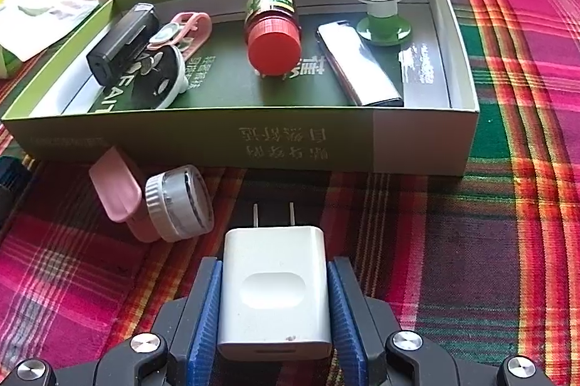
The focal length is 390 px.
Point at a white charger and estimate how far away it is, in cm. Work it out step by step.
Position in the image: (274, 289)
Opposite edges: (222, 283), (326, 281)
Apparent size = sqrt((326 - 222)^2 + (283 - 281)^2) = 104 px
Actual size: about 3.0 cm
Depth = focal length * actual size / apparent size = 390 * 3.0 / 104 = 11.2 cm
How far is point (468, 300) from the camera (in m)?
0.111
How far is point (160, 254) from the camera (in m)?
0.150
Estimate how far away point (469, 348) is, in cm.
10.1
